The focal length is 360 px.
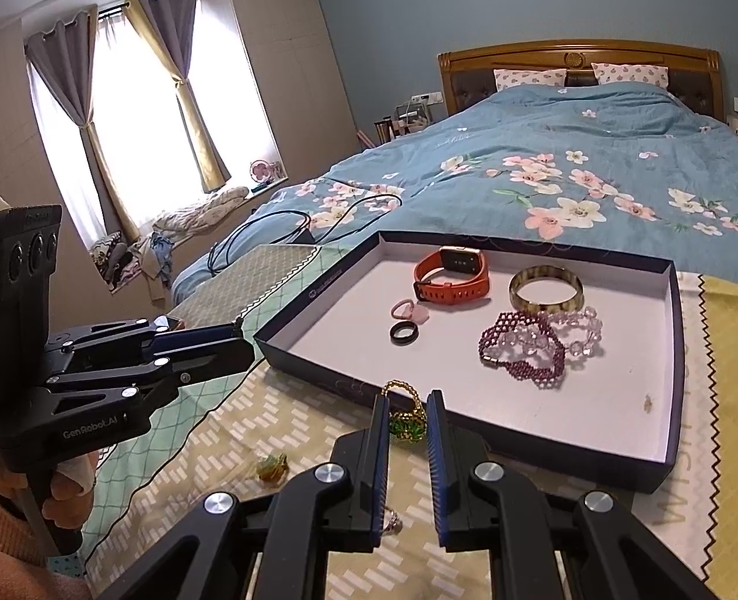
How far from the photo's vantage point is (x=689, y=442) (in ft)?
0.417

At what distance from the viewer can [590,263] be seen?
0.259 metres

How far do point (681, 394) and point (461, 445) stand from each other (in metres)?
0.142

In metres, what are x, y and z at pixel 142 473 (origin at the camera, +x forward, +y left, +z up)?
(0.229, 0.193, -0.138)

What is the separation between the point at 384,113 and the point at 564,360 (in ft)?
9.394

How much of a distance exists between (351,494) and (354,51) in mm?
3098

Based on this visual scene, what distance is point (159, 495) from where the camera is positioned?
0.209 metres

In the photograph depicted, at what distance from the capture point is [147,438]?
26.3cm

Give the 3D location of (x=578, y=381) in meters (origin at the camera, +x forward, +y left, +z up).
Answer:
(0.193, -0.130, -0.050)

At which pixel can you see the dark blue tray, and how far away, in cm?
(549, 456), 14.7 cm

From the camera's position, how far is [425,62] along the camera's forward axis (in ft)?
7.014

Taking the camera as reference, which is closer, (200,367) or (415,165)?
(200,367)

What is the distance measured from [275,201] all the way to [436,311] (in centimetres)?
102.5

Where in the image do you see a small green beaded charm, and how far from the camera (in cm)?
(406,425), 12.6 cm

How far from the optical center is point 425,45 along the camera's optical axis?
2044 mm

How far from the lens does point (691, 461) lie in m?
0.118

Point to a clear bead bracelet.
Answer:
(581, 331)

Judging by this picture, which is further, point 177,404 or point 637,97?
point 637,97

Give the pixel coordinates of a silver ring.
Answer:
[393, 523]

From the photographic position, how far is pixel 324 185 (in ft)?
3.761

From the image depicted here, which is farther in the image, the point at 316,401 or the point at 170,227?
the point at 170,227
